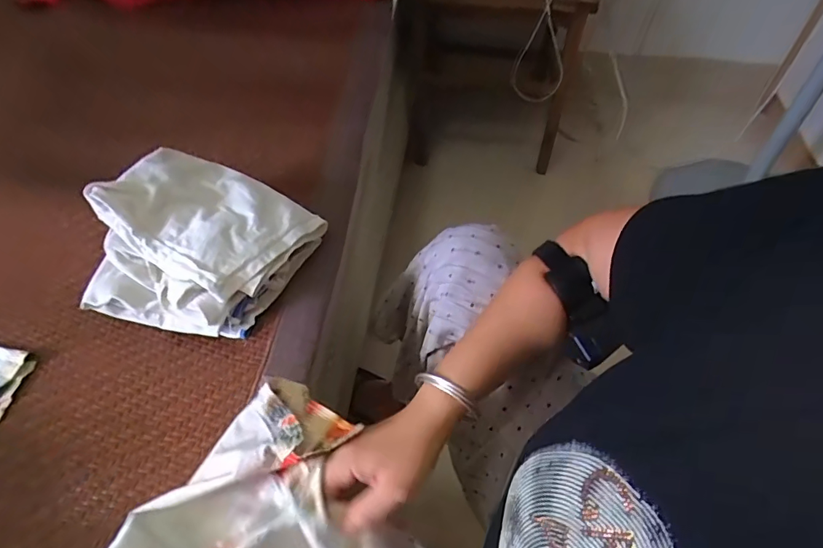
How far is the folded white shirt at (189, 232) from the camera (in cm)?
48.7
